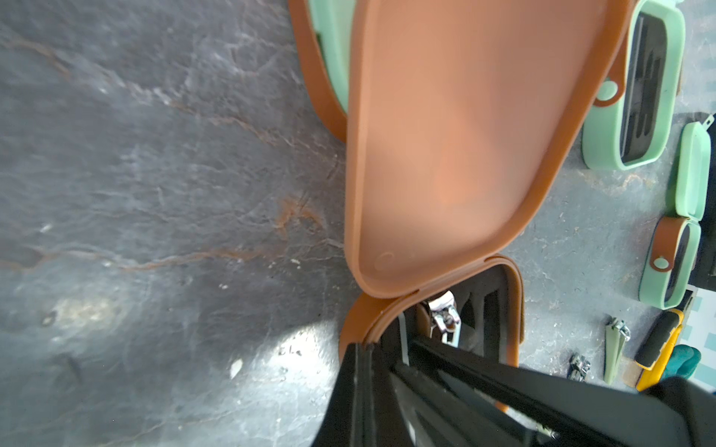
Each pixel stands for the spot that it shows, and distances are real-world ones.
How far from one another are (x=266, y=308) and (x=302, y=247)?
0.084 feet

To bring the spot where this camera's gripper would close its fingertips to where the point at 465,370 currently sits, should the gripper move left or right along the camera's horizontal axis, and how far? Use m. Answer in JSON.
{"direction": "right", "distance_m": 0.039}

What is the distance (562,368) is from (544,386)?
0.712 ft

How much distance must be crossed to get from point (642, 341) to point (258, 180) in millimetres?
538

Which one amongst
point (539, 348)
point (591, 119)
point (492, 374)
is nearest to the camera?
point (492, 374)

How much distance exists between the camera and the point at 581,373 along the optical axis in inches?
9.68

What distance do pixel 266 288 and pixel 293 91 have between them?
0.068 metres

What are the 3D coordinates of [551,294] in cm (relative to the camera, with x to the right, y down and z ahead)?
(15.5, 5.9, 20.3)

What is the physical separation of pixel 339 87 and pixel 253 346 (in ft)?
0.301

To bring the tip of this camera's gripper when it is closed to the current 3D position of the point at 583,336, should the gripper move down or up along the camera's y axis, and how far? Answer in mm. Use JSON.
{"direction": "down", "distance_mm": 61}

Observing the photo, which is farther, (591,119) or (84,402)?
(591,119)

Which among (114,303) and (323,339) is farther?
(323,339)

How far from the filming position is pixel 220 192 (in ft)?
0.272

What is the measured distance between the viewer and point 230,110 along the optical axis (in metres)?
0.081

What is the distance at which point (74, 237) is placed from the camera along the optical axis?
68 mm

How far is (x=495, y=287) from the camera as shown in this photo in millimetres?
139

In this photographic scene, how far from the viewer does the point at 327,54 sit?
0.068 m

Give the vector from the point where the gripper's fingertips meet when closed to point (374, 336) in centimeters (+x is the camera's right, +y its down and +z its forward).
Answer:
(0.5, -0.7, 0.3)

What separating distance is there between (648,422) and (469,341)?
0.065 meters

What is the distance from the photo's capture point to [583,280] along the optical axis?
0.229 meters

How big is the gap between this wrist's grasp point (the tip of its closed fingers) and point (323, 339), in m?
0.022

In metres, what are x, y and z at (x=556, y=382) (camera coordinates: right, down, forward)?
(0.066, 0.052, 0.084)

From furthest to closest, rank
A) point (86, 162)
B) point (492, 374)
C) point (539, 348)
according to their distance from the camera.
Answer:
point (539, 348) > point (492, 374) > point (86, 162)

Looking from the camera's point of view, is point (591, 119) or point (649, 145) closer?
point (591, 119)

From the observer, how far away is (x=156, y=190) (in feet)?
0.246

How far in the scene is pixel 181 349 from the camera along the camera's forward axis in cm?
8.4

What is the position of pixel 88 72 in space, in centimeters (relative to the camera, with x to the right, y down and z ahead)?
(-7.1, -3.5, 6.5)
